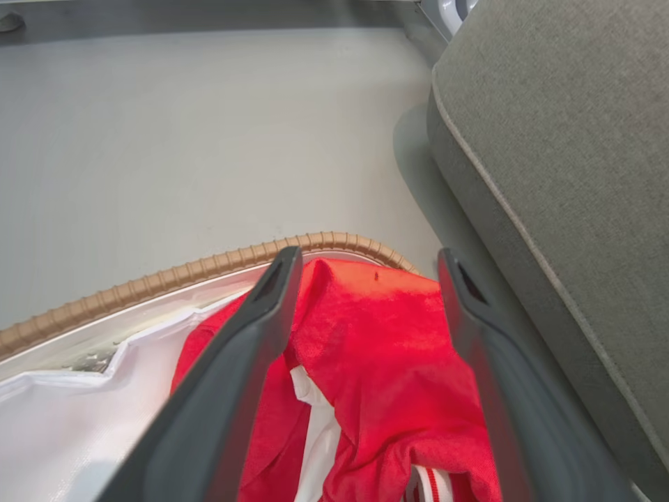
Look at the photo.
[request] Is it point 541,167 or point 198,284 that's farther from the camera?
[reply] Point 541,167
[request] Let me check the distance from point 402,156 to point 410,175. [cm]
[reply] 3.0 centimetres
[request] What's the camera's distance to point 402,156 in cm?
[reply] 45.0 centimetres
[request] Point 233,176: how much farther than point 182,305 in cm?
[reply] 17.6 centimetres
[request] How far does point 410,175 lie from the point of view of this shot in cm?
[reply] 44.0 centimetres
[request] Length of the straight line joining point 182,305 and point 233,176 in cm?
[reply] 20.9 centimetres
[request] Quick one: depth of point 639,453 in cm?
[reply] 28.1 centimetres
